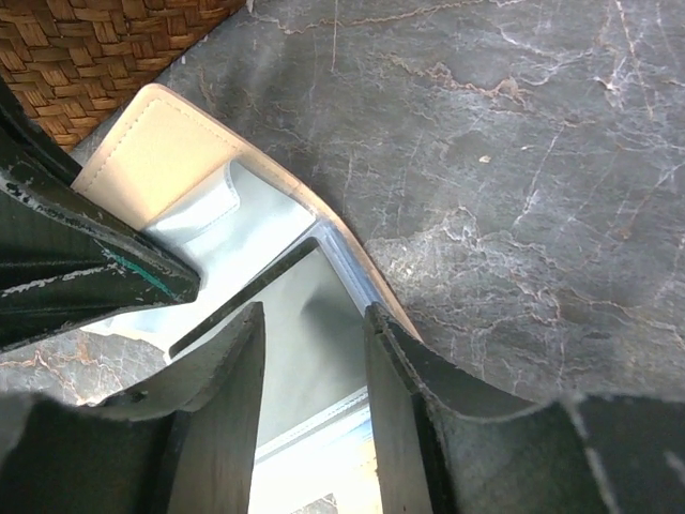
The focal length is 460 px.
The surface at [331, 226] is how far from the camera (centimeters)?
Approximately 16.6 cm.

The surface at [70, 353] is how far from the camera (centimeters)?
Approximately 25.1 cm.

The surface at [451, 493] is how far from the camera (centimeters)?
Approximately 5.9 cm.

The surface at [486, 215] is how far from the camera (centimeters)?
Approximately 14.9 cm.

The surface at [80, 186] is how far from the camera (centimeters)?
Approximately 13.6 cm.

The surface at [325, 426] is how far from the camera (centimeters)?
Approximately 16.7 cm.

